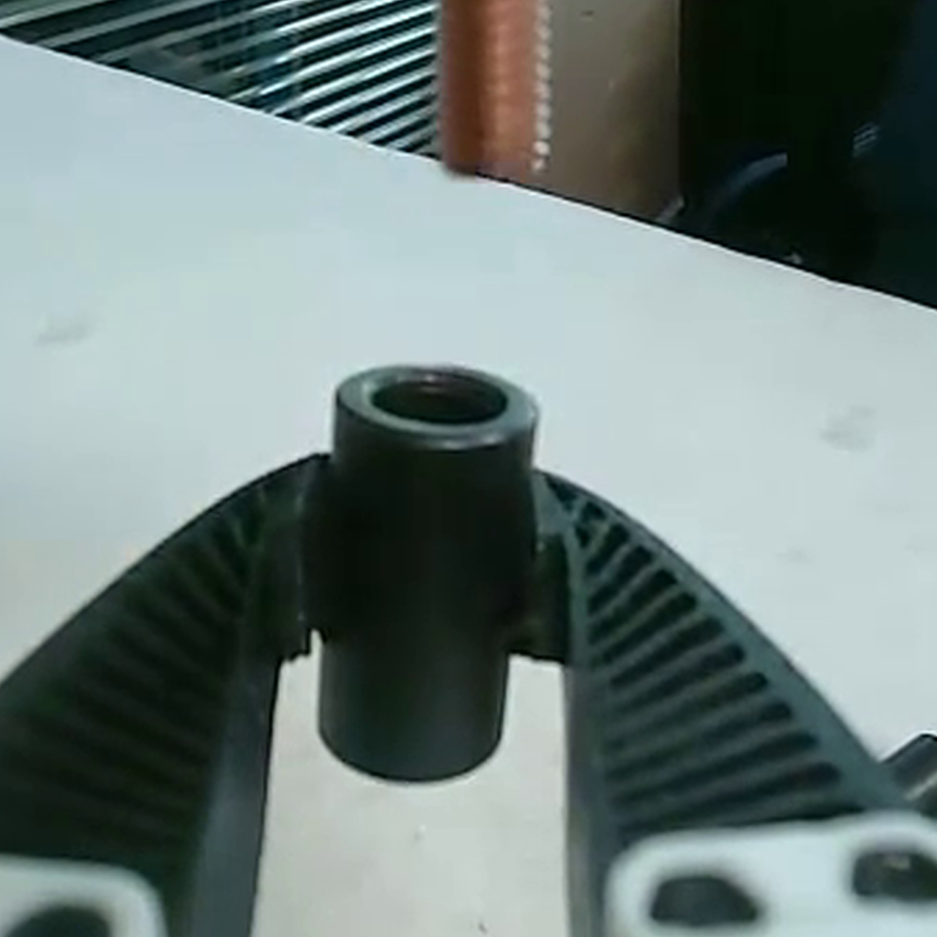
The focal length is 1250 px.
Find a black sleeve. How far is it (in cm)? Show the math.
Pixel: (424, 554)
Edges: (413, 779), (427, 368)
Size in the image = √((427 - 413)² + (779 - 368)²) = 411 px
Real size ≈ 4.4 cm
Depth = focal length · real size / size in the image = 1250 · 4.4 / 411 = 13.4 cm
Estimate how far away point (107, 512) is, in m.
0.373
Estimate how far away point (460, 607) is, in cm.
12.9
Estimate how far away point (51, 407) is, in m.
0.425
